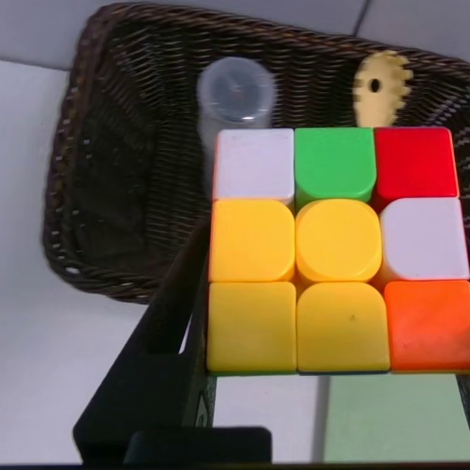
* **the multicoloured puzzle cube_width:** 0.060 m.
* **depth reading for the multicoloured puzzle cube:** 0.096 m.
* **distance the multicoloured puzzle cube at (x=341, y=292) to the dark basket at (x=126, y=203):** 0.269 m.
